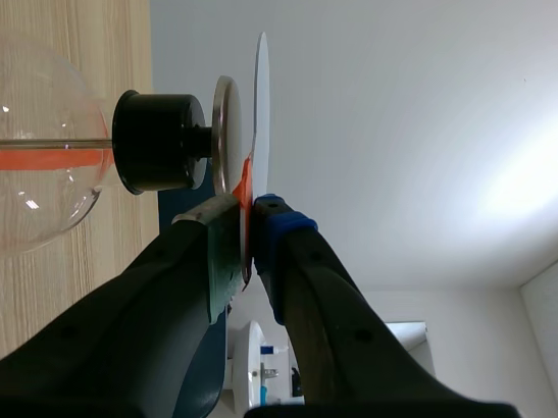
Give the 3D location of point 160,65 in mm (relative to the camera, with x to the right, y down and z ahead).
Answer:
(-323, -392, 1084)

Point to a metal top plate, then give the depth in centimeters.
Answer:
[222,131], 13.7 centimeters

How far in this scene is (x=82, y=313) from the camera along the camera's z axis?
0.227ft

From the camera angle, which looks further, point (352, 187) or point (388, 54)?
point (352, 187)

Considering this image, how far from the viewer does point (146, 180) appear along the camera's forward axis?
0.484 ft

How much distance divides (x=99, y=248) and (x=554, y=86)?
132.7 centimetres

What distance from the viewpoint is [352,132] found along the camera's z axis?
1337 mm

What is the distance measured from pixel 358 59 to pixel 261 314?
1.931 metres

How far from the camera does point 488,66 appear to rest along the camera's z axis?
1099 mm

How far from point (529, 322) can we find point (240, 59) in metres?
2.515

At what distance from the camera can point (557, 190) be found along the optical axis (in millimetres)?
1624

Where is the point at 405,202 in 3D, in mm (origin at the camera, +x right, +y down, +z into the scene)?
(552, -29, 1728)

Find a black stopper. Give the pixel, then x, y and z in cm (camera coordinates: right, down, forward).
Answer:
(160,141), at (-4.1, -2.4, 14.0)

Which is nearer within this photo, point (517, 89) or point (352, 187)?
point (517, 89)

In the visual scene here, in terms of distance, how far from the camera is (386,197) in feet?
5.536

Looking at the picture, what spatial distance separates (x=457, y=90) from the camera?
3.858 feet

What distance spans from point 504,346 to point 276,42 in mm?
2400

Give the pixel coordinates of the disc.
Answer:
(259, 100)

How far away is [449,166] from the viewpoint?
150.4 centimetres

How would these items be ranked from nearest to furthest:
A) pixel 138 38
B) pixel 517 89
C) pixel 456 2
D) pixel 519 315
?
pixel 138 38
pixel 456 2
pixel 517 89
pixel 519 315
